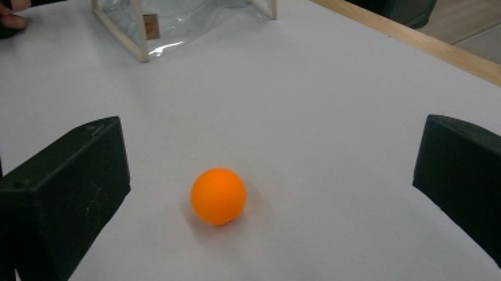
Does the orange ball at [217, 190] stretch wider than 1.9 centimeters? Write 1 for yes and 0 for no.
1
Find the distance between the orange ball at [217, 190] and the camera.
20.0 centimeters from the camera.
